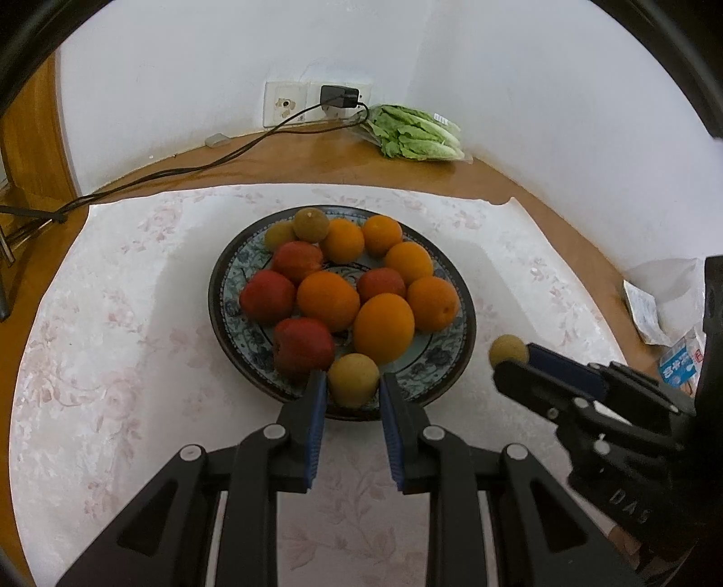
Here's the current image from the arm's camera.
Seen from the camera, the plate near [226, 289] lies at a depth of 160 mm.
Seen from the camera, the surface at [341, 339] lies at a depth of 151 mm.
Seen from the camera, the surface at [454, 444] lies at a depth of 72 mm.
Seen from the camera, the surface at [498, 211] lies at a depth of 336 mm.
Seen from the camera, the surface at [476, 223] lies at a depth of 296 mm.
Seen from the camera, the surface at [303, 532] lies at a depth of 98 mm.
